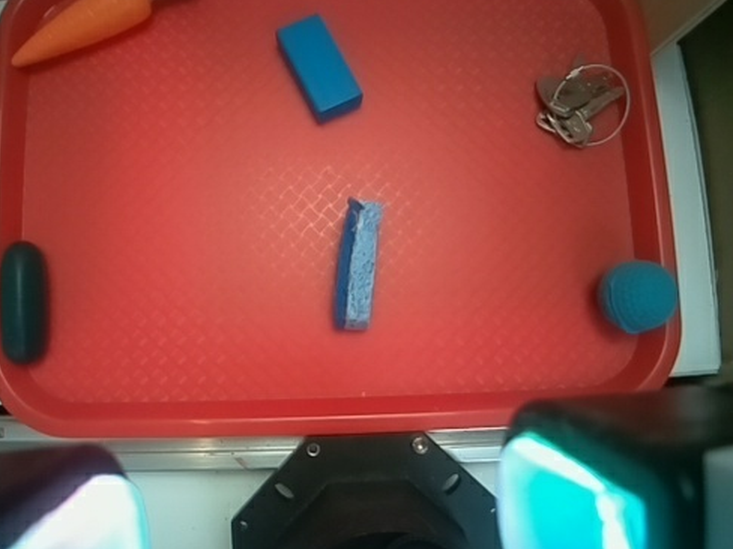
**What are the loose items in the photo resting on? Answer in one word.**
Tray

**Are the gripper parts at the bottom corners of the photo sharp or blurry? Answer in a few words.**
Blurry and out of focus.

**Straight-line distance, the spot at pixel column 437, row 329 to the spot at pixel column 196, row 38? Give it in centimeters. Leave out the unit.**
22.2

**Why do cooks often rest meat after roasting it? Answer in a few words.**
To help it stay juicy.

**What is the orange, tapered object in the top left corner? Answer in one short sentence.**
It looks like a carrot, perhaps a toy one.

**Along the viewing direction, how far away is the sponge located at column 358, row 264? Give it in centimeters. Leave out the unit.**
26.4

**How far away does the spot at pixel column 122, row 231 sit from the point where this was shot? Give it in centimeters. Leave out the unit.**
27.0

